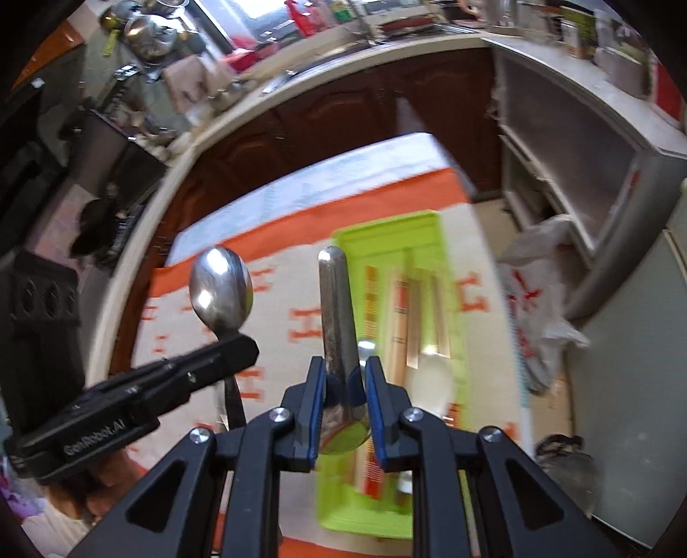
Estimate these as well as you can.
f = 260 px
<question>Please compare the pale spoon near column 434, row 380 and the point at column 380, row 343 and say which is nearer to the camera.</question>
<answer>The pale spoon near column 434, row 380.</answer>
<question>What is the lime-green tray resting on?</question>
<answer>A white and orange patterned cloth</answer>
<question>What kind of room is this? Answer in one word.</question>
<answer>Kitchen</answer>
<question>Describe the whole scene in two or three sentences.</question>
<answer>Two black grippers are at work over a table in a cluttered kitchen, and each one holds a shiny metal utensil. On the table, a lime-green tray holding chopsticks and spoons sits on a white and orange patterned cloth. Behind it are dark wooden cabinets, a curved countertop and a window.</answer>
